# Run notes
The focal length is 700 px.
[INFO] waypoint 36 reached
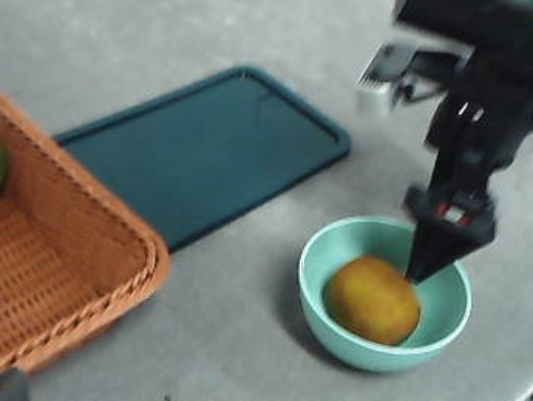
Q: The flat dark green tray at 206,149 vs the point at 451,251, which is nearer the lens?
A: the point at 451,251
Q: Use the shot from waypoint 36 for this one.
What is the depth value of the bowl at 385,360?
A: 0.457m
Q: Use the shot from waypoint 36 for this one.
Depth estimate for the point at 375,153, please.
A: 0.669m
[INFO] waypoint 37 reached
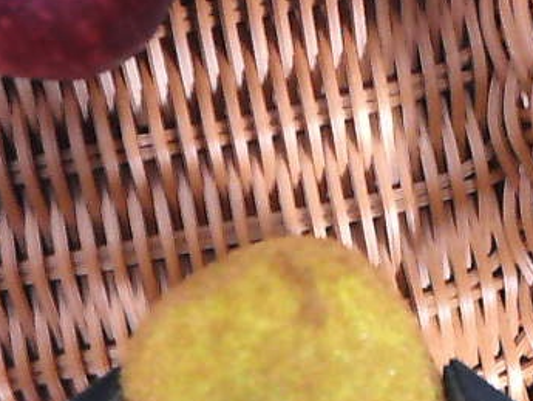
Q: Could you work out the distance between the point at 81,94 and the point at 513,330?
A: 0.107m
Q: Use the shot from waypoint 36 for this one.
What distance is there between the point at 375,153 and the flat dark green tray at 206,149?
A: 0.161m
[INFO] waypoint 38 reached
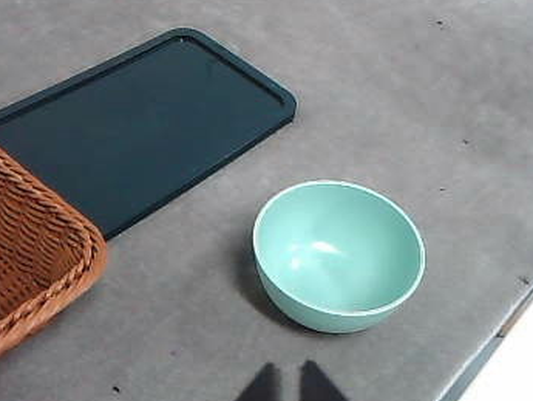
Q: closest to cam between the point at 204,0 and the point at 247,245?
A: the point at 247,245
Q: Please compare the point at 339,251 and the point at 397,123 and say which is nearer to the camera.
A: the point at 339,251
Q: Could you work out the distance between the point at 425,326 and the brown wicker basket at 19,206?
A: 0.296m
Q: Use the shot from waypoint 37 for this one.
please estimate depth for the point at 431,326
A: 0.156m
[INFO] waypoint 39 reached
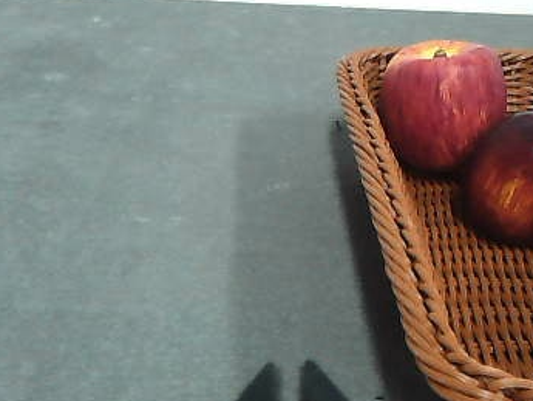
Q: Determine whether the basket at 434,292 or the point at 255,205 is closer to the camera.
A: the basket at 434,292
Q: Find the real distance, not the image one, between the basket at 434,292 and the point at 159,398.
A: 0.112m
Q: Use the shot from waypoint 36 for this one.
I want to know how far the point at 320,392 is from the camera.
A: 0.469m
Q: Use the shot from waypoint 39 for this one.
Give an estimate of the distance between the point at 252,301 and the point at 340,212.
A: 0.089m
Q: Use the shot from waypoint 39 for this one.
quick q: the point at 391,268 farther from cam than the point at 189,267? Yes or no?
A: no
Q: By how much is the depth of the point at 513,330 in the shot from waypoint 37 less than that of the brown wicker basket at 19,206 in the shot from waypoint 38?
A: 0.320m
